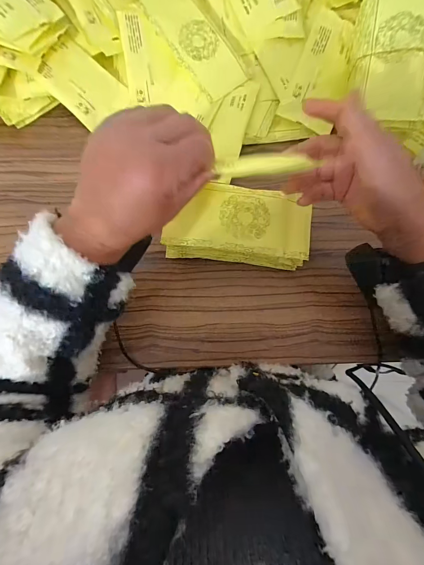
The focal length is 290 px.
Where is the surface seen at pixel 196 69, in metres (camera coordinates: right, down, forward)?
(-0.023, -0.311, 0.418)

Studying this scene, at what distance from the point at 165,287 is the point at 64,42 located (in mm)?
393

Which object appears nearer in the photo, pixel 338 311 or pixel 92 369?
pixel 92 369

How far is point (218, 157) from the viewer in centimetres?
40.6

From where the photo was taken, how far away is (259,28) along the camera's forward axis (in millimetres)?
425

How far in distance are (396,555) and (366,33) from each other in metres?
0.504

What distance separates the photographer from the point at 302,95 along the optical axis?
1.342 feet

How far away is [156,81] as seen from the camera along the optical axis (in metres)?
0.422

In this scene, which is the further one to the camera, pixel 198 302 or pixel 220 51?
pixel 220 51

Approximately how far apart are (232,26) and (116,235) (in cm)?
41.9

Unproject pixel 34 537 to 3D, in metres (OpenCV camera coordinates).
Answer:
(-0.078, 0.113, 0.127)

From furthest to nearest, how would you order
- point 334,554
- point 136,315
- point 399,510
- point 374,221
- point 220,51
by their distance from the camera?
1. point 220,51
2. point 136,315
3. point 374,221
4. point 399,510
5. point 334,554

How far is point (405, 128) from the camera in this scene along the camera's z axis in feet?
1.177

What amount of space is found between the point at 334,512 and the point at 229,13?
1.951ft

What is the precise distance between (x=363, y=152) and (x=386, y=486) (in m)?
0.242

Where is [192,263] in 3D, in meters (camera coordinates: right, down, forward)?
(-0.027, -0.026, 0.390)

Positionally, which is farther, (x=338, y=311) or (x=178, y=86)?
(x=178, y=86)

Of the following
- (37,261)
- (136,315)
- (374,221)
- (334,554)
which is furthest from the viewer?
(136,315)

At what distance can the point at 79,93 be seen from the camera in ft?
1.372

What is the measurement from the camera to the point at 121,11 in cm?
41.0

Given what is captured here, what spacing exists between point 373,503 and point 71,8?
2.163 feet

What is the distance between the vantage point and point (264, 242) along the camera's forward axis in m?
0.342

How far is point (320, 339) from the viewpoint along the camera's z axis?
365mm
